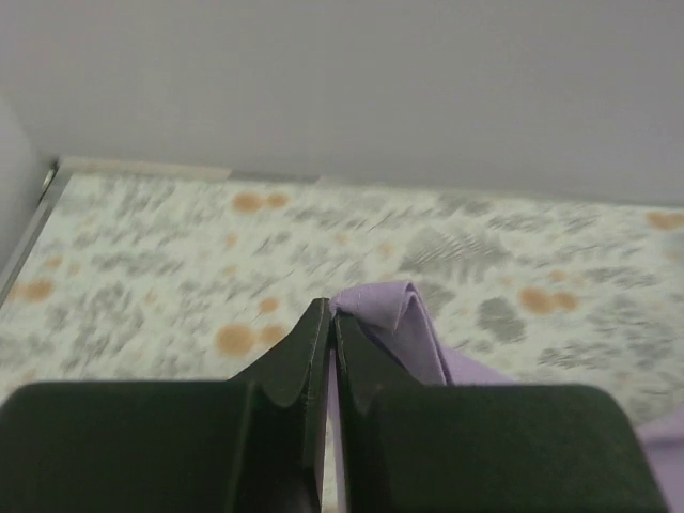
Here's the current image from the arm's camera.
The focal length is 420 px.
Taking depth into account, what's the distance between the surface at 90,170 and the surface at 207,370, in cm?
36.2
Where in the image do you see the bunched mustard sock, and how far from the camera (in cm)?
Not in the image
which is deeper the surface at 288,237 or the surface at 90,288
surface at 288,237
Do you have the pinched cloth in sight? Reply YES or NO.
YES
